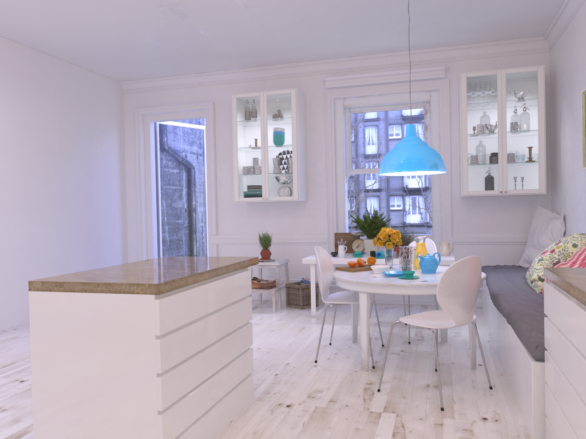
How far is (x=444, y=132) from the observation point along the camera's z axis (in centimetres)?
580

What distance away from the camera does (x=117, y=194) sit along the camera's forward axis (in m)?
6.83

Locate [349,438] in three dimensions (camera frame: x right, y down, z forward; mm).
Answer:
(278, 1079, 2501)

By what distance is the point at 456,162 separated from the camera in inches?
228

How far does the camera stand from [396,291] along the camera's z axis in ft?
11.1

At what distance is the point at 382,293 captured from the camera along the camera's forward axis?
341 cm

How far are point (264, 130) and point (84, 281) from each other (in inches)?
160

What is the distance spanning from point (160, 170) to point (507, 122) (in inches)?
179

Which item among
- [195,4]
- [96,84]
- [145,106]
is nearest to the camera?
[195,4]

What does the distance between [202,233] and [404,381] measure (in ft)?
16.4

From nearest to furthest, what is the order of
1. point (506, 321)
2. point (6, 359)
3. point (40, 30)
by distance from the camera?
point (506, 321)
point (6, 359)
point (40, 30)

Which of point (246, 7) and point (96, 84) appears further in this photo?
point (96, 84)

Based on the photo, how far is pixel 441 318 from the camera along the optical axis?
318 cm

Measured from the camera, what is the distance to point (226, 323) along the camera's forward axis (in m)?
2.71

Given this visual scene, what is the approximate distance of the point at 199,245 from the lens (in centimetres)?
769

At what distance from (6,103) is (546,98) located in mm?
5656

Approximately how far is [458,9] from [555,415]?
374cm

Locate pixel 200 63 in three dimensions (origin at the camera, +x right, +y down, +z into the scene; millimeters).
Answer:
(-1128, -1892, 6157)

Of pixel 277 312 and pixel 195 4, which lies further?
pixel 277 312

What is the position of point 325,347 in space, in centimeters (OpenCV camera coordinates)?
(26, 105, 415)

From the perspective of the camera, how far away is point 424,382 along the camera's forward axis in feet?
10.8

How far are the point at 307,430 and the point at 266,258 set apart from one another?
3412mm

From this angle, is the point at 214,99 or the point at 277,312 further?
the point at 214,99
